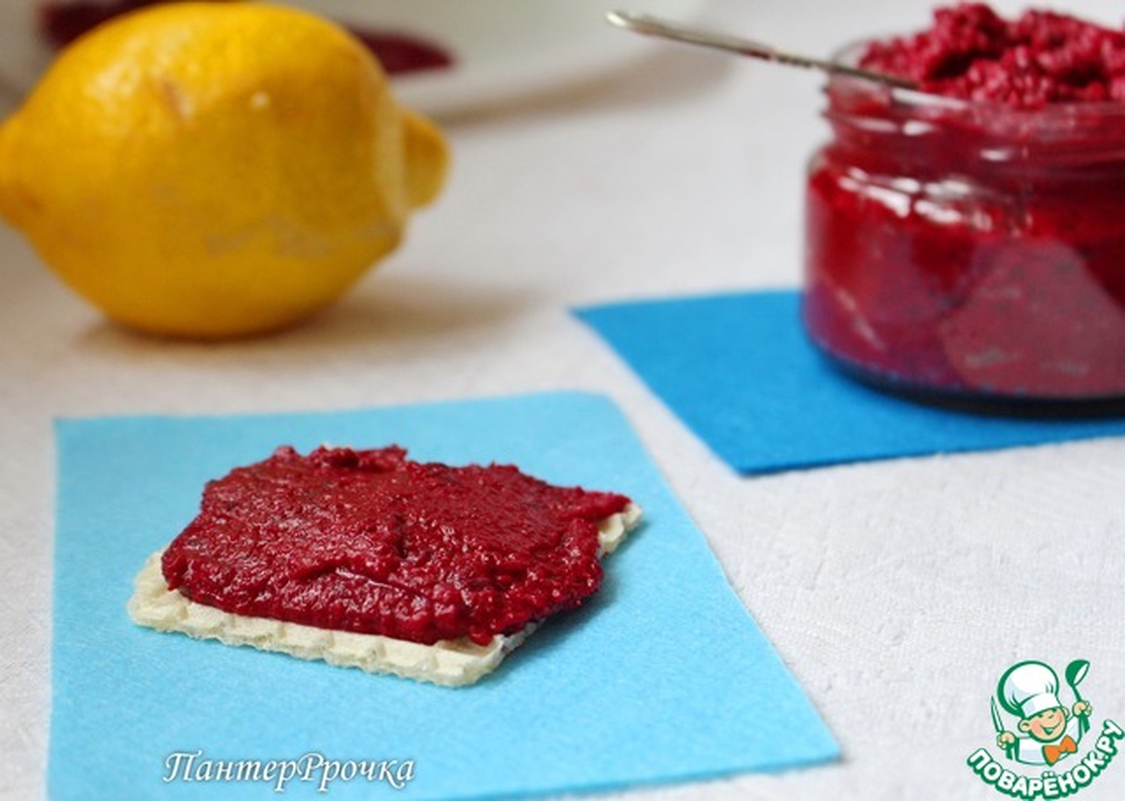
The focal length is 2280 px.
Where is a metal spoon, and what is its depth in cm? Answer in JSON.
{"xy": [742, 46], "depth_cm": 46.5}
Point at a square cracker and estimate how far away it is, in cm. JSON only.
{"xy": [340, 642], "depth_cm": 37.5}
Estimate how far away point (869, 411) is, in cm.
47.6
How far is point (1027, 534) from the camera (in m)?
0.42
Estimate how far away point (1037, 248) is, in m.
0.45
